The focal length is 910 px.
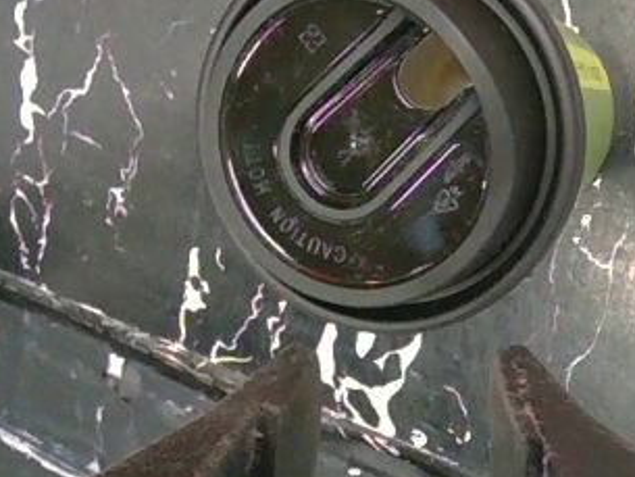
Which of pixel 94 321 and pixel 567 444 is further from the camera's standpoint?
pixel 94 321

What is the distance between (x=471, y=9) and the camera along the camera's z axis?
17.5 cm

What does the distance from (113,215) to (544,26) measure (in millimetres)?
254

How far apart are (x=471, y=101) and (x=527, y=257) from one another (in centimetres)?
3.5

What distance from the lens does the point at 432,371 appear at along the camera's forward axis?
33.0cm

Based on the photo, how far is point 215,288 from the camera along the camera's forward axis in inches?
14.67

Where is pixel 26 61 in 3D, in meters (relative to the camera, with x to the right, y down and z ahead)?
(-0.120, -0.074, 0.401)

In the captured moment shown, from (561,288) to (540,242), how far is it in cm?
12.2

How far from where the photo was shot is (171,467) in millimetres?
95

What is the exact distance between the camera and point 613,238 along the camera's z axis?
288 mm

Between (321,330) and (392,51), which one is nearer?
(392,51)

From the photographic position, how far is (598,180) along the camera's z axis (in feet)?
0.94

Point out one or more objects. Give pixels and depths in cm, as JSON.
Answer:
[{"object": "black lid", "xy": [394, 151], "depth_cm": 18.7}]

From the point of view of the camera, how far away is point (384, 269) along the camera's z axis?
0.624 ft

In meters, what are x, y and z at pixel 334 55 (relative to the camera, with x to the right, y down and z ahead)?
(0.004, -0.038, 0.188)

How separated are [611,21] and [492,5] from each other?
0.12 meters

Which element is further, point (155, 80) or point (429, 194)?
point (155, 80)

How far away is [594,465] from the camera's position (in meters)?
0.09
